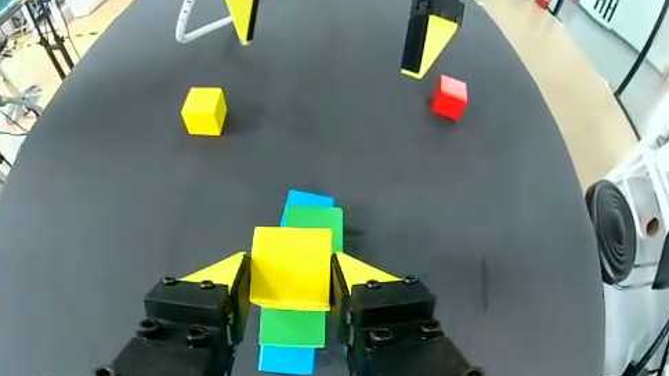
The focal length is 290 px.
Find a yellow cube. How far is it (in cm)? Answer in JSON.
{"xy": [203, 111], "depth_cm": 22.9}
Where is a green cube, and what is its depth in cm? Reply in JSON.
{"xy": [284, 326], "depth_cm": 11.5}
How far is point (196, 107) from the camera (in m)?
0.232
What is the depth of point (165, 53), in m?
0.325
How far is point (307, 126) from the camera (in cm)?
26.0
